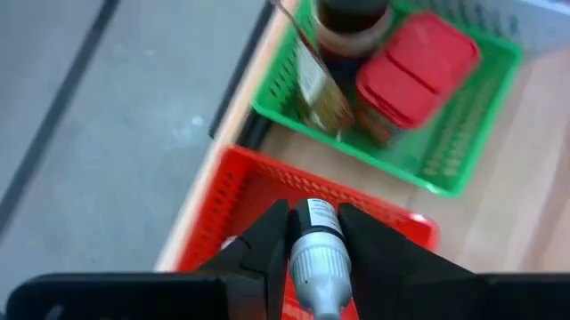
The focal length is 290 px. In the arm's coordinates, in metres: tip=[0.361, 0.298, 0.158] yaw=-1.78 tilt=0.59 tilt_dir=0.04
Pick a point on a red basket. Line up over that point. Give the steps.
Red basket: at (295, 192)
Going straight down, the gripper lands at: (314, 212)
Gap right in the image: about -0.027 m
Gap up in the image: about 0.024 m
Image right, in the arm's axes = (cos(yaw), sin(yaw)) = (cos(-1.78), sin(-1.78)) = (-0.208, -0.978)
Image up, in the arm's axes = (-sin(yaw), cos(yaw)) = (0.978, -0.208)
Move = gap right * image right + gap up * image up = -0.027 * (-0.208, -0.978) + 0.024 * (0.978, -0.208) = (0.029, 0.021) m
New position = tip + move = (0.361, 0.298) + (0.029, 0.021) = (0.390, 0.319) m
Distance to move = sqrt(0.029^2 + 0.021^2) = 0.036 m
Lined up already (within 0.02 m)? 0.036 >= 0.02, so no
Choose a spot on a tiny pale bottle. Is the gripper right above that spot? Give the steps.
Tiny pale bottle: at (317, 253)
Going straight down, the gripper lands at: (314, 212)
Gap right in the image: about 0.003 m
Gap up in the image: about -0.013 m
Image right, in the arm's axes = (cos(yaw), sin(yaw)) = (cos(-1.78), sin(-1.78)) = (-0.208, -0.978)
Image up, in the arm's axes = (-sin(yaw), cos(yaw)) = (0.978, -0.208)
Move = gap right * image right + gap up * image up = 0.003 * (-0.208, -0.978) + (-0.013) * (0.978, -0.208) = (-0.013, 0.000) m
New position = tip + move = (0.361, 0.298) + (-0.013, 0.000) = (0.348, 0.298) m
Distance to move = sqrt((-0.013)^2 + 0.000^2) = 0.013 m
Lined up (within 0.02 m)? 0.013 < 0.02, so yes
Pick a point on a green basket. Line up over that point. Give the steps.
Green basket: at (445, 141)
Going straight down, the gripper lands at: (314, 212)
Gap right in the image: about 0.094 m
Gap up in the image: about 0.059 m
Image right, in the arm's axes = (cos(yaw), sin(yaw)) = (cos(-1.78), sin(-1.78)) = (-0.208, -0.978)
Image up, in the arm's axes = (-sin(yaw), cos(yaw)) = (0.978, -0.208)
Move = gap right * image right + gap up * image up = 0.094 * (-0.208, -0.978) + 0.059 * (0.978, -0.208) = (0.038, -0.104) m
New position = tip + move = (0.361, 0.298) + (0.038, -0.104) = (0.399, 0.194) m
Distance to move = sqrt(0.038^2 + (-0.104)^2) = 0.111 m
Lined up already (within 0.02 m)? 0.111 >= 0.02, so no
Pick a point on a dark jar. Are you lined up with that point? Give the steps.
Dark jar: at (349, 21)
Going straight down, the gripper lands at: (314, 212)
Gap right in the image: about 0.019 m
Gap up in the image: about 0.103 m
Image right, in the arm's axes = (cos(yaw), sin(yaw)) = (cos(-1.78), sin(-1.78)) = (-0.208, -0.978)
Image up, in the arm's axes = (-sin(yaw), cos(yaw)) = (0.978, -0.208)
Move = gap right * image right + gap up * image up = 0.019 * (-0.208, -0.978) + 0.103 * (0.978, -0.208) = (0.097, -0.040) m
New position = tip + move = (0.361, 0.298) + (0.097, -0.040) = (0.458, 0.258) m
Distance to move = sqrt(0.097^2 + (-0.040)^2) = 0.105 m
Lined up (within 0.02 m)? 0.105 >= 0.02, so no
